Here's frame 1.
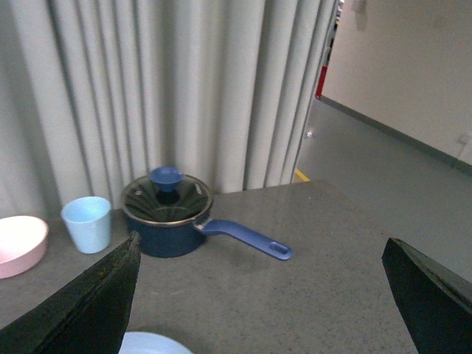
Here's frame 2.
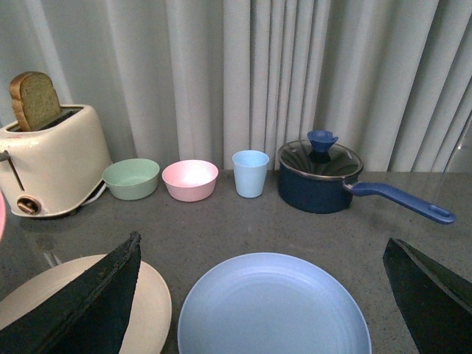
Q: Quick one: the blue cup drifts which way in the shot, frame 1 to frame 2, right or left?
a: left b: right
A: b
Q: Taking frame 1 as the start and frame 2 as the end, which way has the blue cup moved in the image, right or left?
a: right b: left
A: a
